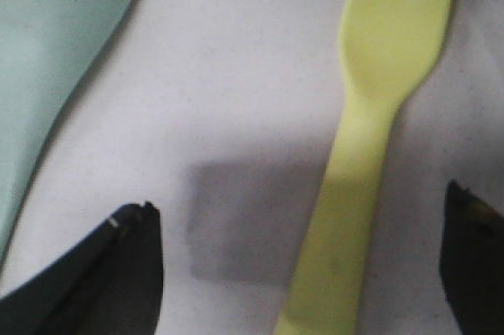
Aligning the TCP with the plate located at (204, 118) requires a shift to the left.
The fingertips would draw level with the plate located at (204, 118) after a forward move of 0.04 m.
